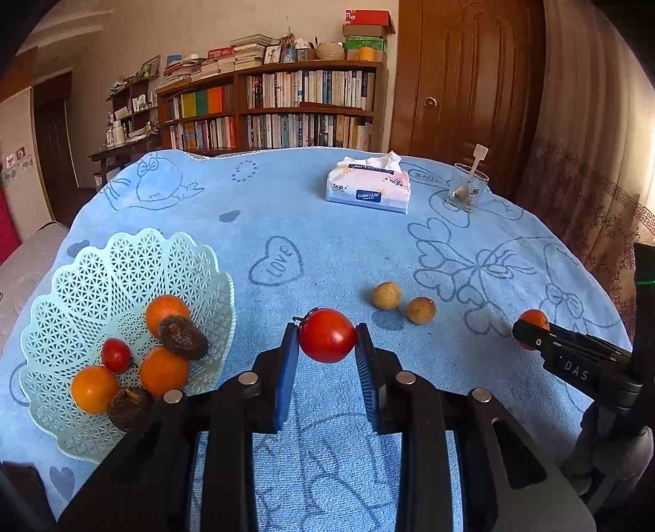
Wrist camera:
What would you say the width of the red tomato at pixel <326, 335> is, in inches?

Approximately 1.1 in.

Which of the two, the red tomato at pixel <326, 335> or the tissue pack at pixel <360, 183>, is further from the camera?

The tissue pack.

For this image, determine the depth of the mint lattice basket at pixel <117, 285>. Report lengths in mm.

Approximately 196 mm.

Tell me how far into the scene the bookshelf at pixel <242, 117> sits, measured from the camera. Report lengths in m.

Approximately 1.297 m.

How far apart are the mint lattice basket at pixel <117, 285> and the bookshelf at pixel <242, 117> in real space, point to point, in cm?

Approximately 148.3 cm.

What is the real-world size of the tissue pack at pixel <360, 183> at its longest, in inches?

Approximately 5.0 in.

